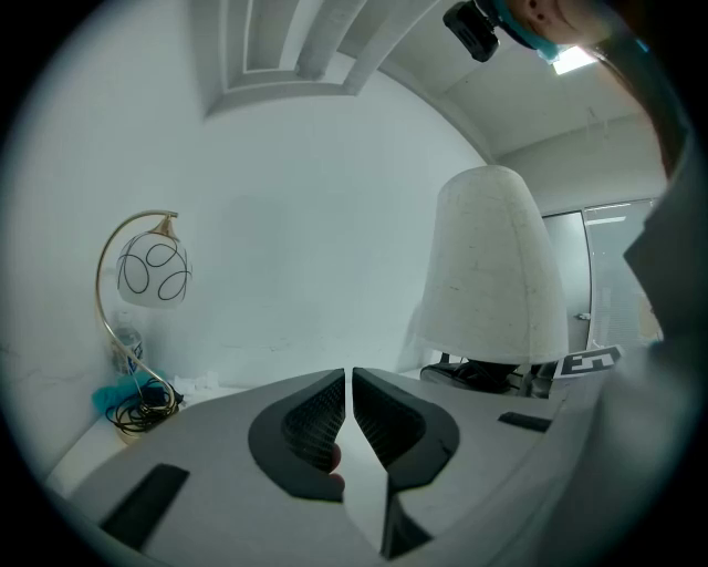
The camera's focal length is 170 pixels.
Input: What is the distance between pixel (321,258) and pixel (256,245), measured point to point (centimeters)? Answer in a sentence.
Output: It comes to 19.6 cm.
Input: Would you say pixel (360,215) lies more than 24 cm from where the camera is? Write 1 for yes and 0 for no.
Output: 1
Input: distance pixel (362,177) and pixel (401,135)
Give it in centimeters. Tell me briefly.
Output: Around 40.6 cm.
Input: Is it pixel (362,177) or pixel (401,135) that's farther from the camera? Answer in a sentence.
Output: The farther one is pixel (401,135).
